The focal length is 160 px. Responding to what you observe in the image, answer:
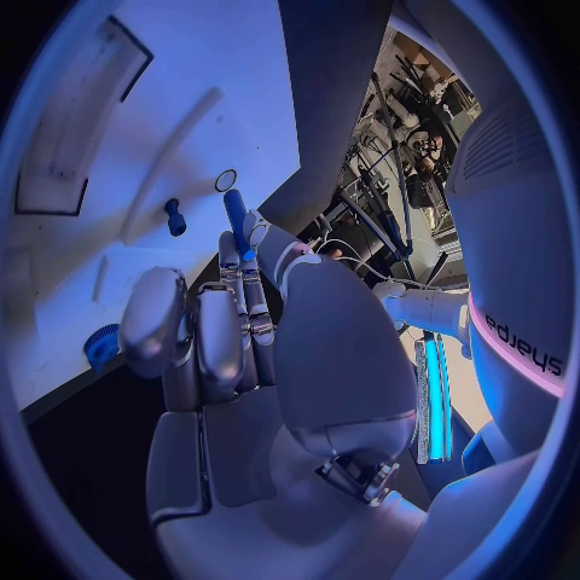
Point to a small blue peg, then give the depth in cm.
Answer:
(177, 218), 10.2 cm

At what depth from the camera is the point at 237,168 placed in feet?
0.443

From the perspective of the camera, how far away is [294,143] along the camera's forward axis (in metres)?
0.164

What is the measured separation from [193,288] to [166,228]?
195 mm

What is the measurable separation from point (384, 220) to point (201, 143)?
2.435 feet

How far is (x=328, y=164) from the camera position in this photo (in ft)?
0.930

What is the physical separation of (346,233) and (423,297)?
4.369 ft

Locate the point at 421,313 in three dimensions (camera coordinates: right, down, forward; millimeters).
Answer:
(360, 51, 344)

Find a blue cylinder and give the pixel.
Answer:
[236, 222]

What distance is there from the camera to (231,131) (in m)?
0.097

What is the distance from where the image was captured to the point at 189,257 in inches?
7.66

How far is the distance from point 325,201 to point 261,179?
390mm

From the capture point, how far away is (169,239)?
137mm

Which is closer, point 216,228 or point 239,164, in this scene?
point 239,164

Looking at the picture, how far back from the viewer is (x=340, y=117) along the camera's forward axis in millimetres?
170

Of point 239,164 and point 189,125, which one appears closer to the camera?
point 189,125

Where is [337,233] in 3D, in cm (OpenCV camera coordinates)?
(53.8, -46.3, 160.1)

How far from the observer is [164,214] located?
4.27 inches

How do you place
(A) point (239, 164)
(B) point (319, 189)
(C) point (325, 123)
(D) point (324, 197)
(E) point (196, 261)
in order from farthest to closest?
(D) point (324, 197), (B) point (319, 189), (E) point (196, 261), (C) point (325, 123), (A) point (239, 164)
